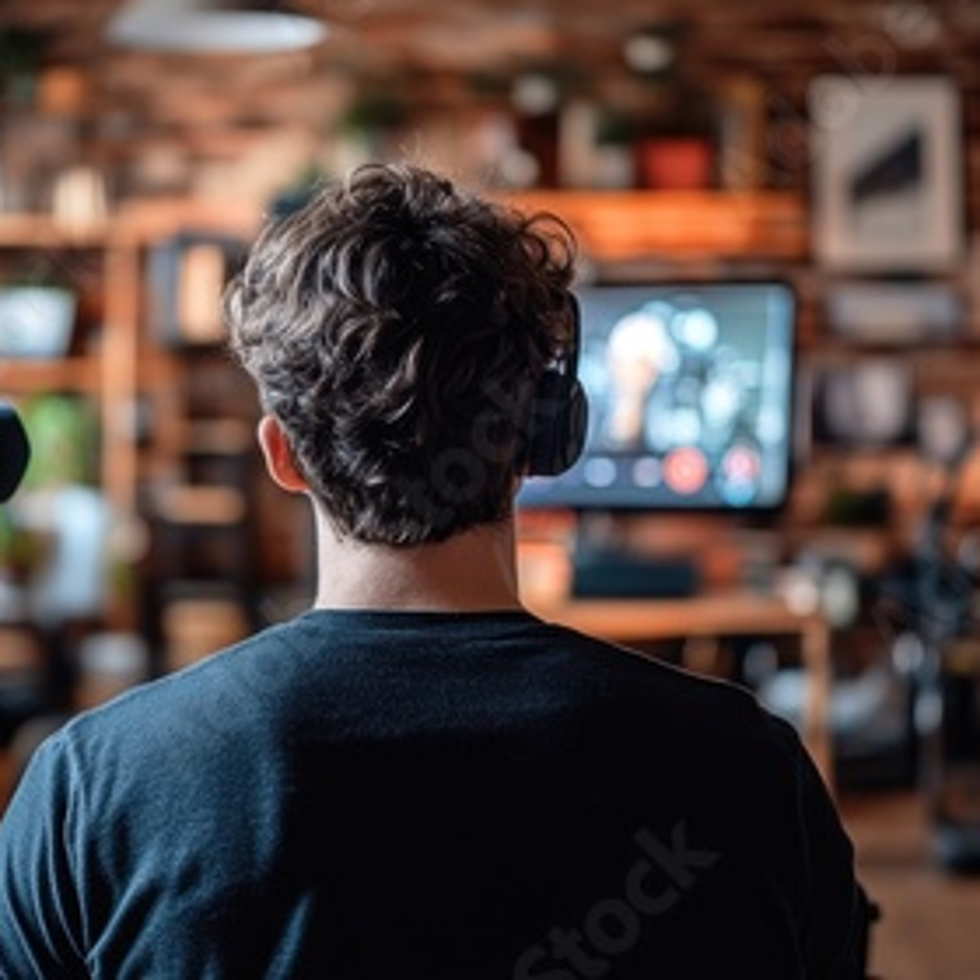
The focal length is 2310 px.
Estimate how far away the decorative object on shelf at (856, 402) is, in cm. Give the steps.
Opposite edges: (812, 401), (912, 401)
True size ≈ 32.6 cm
Size in pixels = 912 - 812 = 100 px
Depth = focal length × true size / size in pixels = 2310 × 32.6 / 100 = 753.1 cm
